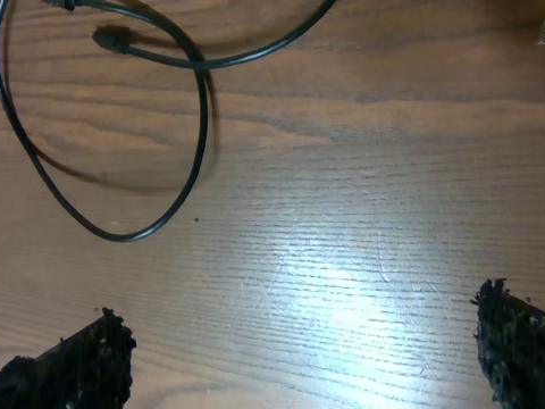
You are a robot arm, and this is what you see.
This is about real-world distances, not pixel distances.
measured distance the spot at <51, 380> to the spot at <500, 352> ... 0.090 meters
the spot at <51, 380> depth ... 0.071 meters
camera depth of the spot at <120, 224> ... 0.271 meters
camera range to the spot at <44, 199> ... 0.291 meters
